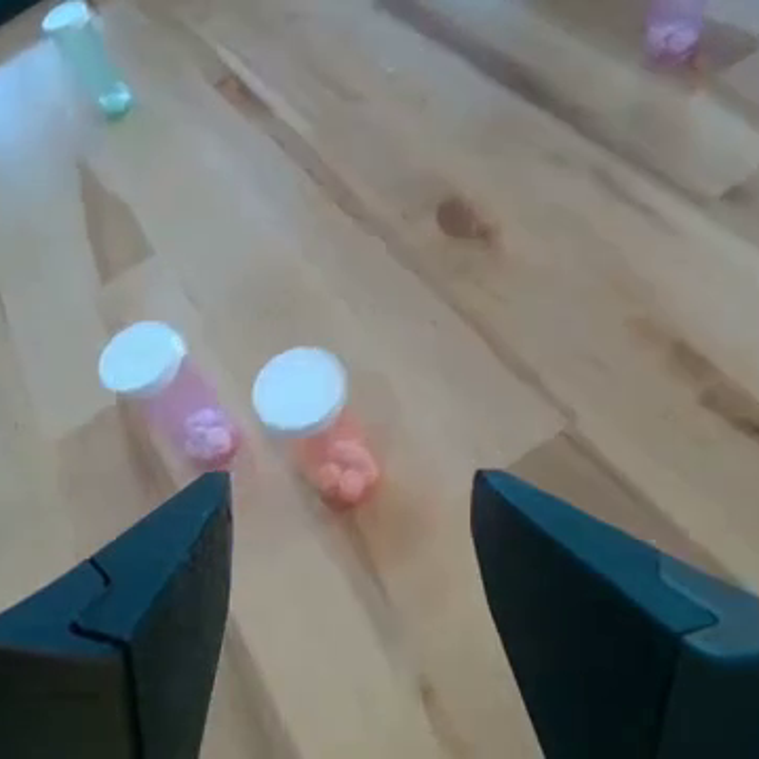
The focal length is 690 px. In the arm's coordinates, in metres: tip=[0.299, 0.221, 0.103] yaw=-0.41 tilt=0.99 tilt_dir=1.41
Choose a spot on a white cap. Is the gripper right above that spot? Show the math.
White cap: pixel (300, 378)
Spot straight below the gripper: (473, 647)
Offset right in the image ≈ -0.032 m
Offset up in the image ≈ 0.063 m
Image right, in the arm's axes = (cos(yaw), sin(yaw)) = (cos(-0.41), sin(-0.41)) = (0.917, -0.399)
Image up, in the arm's axes = (-sin(yaw), cos(yaw)) = (0.399, 0.917)
Move = offset right × image right + offset up × image up = -0.032 × (0.917, -0.399) + 0.063 × (0.399, 0.917) = (-0.004, 0.071) m
Target = tip + move = (0.299, 0.221) + (-0.004, 0.071) = (0.295, 0.292) m
Length of the move = √((-0.004)² + 0.071²) = 0.071 m
Lined up (within 0.02 m)? 0.071 ≥ 0.02, so no
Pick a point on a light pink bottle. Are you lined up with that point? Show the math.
Light pink bottle: pixel (146, 370)
Spot straight below the gripper: (473, 647)
Offset right in the image ≈ -0.081 m
Offset up in the image ≈ 0.075 m
Image right, in the arm's axes = (cos(yaw), sin(yaw)) = (cos(-0.41), sin(-0.41)) = (0.917, -0.399)
Image up, in the arm's axes = (-sin(yaw), cos(yaw)) = (0.399, 0.917)
Move = offset right × image right + offset up × image up = -0.081 × (0.917, -0.399) + 0.075 × (0.399, 0.917) = (-0.044, 0.101) m
Target = tip + move = (0.299, 0.221) + (-0.044, 0.101) = (0.255, 0.322) m
Length of the move = √((-0.044)² + 0.101²) = 0.110 m
Lined up (within 0.02 m)? 0.110 ≥ 0.02, so no
